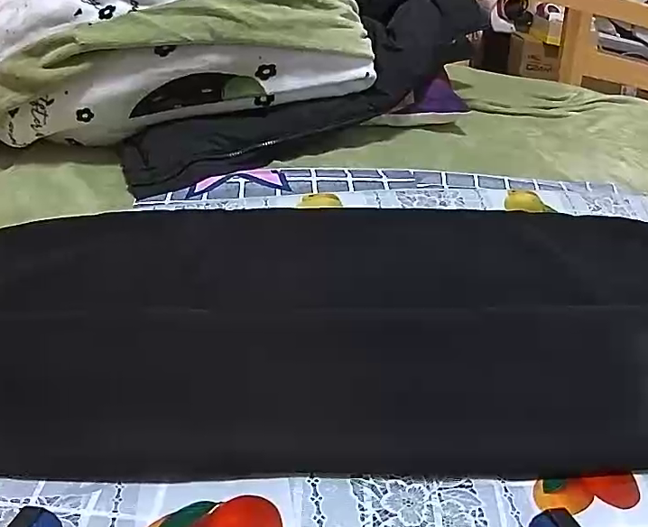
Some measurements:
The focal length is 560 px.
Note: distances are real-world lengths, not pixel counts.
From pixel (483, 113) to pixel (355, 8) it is 326mm.
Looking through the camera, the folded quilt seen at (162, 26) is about 638mm away.
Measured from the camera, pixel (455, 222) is 575mm away.
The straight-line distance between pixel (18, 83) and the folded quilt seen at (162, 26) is 221mm.
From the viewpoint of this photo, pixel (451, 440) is 342mm away.
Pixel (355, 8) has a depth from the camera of 745mm.
